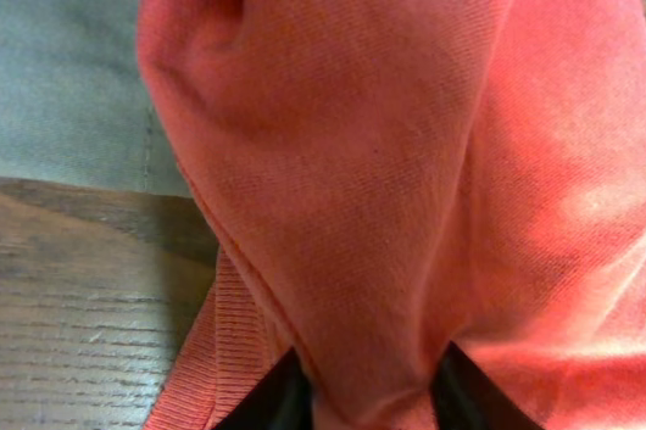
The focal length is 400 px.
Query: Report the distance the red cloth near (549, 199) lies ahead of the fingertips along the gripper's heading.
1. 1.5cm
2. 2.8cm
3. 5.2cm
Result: 2.
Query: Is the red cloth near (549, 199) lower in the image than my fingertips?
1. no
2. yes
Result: 1.
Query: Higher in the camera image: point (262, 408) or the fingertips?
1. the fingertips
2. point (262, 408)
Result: 1.
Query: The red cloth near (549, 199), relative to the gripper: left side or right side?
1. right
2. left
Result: 1.
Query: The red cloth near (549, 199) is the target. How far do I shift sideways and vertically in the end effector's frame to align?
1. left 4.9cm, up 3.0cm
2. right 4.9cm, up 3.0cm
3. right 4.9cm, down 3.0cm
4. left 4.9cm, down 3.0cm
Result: 2.
